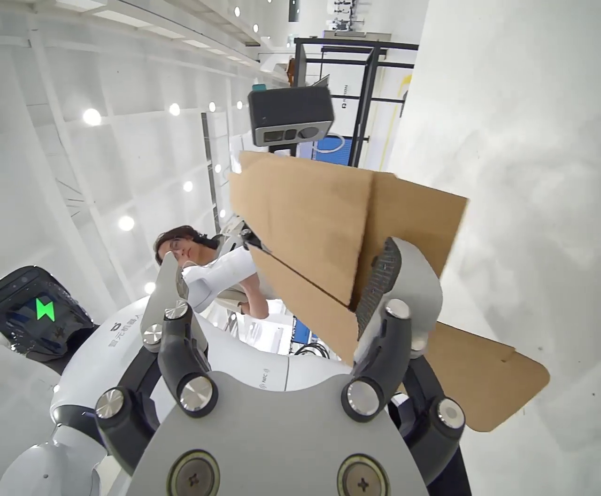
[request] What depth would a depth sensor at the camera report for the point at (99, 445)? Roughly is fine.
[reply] Roughly 33 centimetres
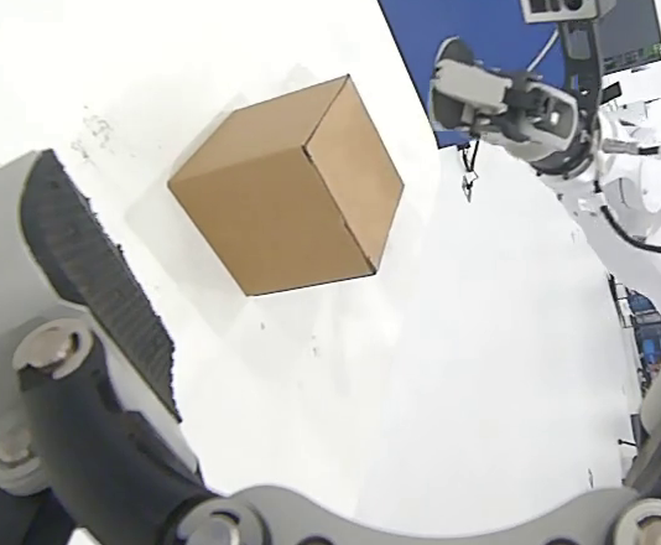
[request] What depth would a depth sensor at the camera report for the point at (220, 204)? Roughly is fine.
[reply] Roughly 31 centimetres
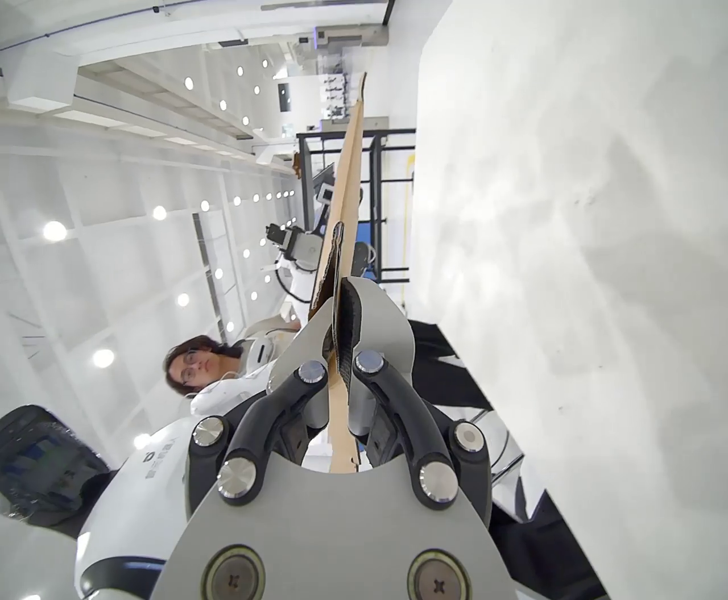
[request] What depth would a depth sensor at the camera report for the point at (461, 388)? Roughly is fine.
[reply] Roughly 104 centimetres
